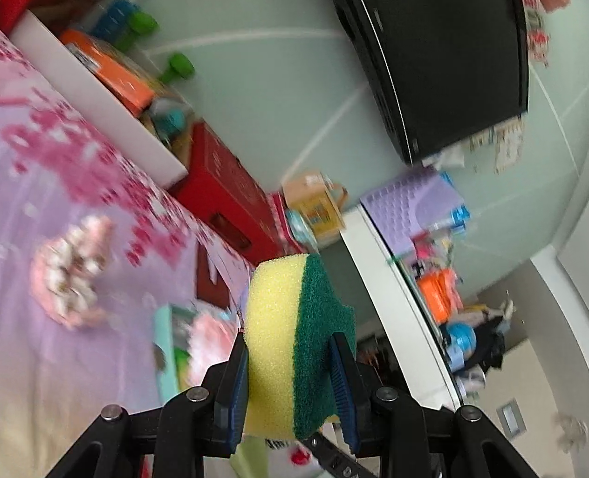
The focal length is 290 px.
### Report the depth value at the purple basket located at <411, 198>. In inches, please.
Around 36.7 inches

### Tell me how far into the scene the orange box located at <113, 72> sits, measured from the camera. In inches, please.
Around 12.2 inches

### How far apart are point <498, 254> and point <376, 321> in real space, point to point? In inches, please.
Around 44.6 inches

